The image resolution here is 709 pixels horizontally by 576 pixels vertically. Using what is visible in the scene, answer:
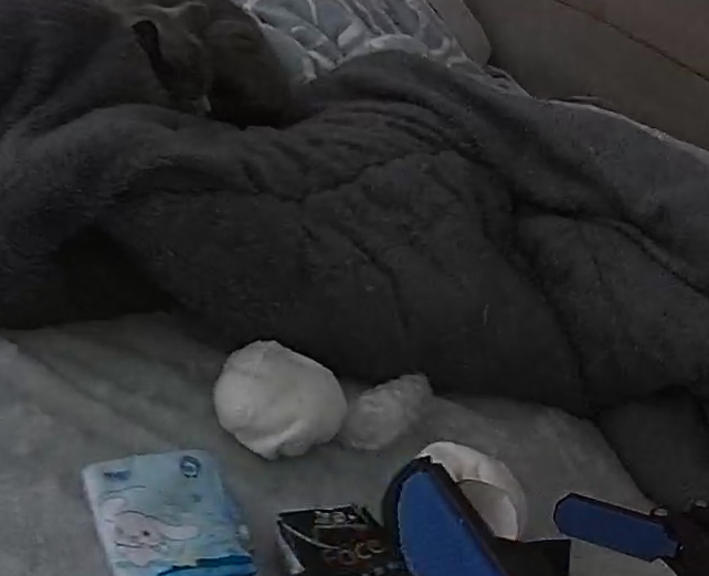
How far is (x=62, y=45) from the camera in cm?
34.8

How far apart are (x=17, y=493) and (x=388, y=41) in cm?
76.3

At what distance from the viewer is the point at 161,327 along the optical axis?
1.319 feet

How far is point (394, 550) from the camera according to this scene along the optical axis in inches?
11.16

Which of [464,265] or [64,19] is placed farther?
[464,265]

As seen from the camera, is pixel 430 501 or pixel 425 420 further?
pixel 425 420

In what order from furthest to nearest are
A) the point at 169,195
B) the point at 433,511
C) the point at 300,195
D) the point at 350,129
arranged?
the point at 350,129, the point at 300,195, the point at 169,195, the point at 433,511

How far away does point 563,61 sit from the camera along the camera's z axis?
5.844 ft

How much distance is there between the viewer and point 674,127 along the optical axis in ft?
5.408

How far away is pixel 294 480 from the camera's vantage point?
32.9cm

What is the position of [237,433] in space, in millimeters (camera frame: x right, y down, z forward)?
(-56, 73, 331)

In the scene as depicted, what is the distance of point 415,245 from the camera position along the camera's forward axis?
469 millimetres

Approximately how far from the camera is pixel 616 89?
5.634ft

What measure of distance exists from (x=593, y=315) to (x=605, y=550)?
0.578 feet

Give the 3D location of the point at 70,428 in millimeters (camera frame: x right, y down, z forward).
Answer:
(-127, 65, 284)

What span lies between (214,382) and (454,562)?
290 mm

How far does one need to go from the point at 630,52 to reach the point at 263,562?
1.815m

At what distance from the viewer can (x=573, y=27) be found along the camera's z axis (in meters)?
1.771

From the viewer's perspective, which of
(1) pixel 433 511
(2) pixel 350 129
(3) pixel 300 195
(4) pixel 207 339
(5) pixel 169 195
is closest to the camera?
(1) pixel 433 511

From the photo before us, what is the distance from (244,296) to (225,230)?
0.038 m

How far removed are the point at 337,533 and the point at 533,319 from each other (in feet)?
0.847

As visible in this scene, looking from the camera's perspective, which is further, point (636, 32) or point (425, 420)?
point (636, 32)

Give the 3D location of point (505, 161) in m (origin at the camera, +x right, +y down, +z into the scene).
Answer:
(0.133, -0.105, 0.567)
